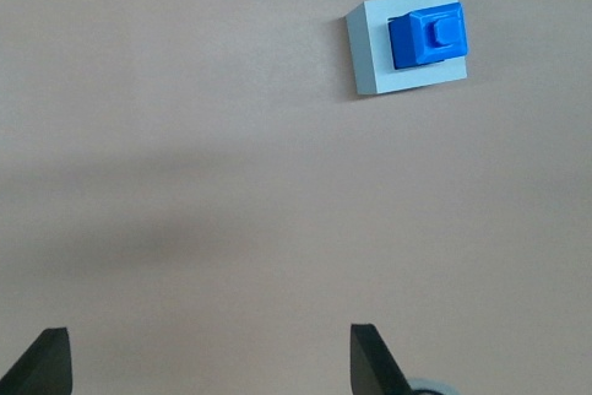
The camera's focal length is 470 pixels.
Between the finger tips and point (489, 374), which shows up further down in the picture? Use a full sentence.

Point (489, 374) is further down in the picture.

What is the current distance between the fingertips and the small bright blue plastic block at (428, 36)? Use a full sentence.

The distance separating the small bright blue plastic block at (428, 36) from the fingertips is 361 mm.

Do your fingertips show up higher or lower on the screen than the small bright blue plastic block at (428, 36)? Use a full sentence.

In the picture, the fingertips appear lower than the small bright blue plastic block at (428, 36).

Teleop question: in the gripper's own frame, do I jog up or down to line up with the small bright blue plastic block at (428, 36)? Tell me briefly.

You'd move up.

